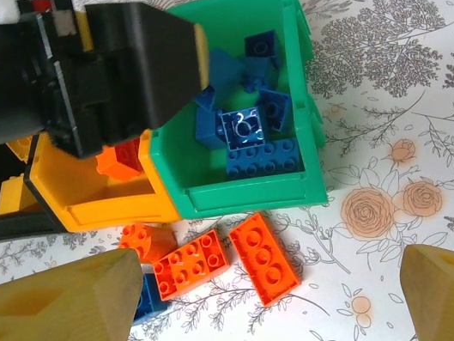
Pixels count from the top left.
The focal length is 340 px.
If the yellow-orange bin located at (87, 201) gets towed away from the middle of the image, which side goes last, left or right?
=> Right.
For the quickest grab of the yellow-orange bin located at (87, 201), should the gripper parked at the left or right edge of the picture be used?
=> Left.
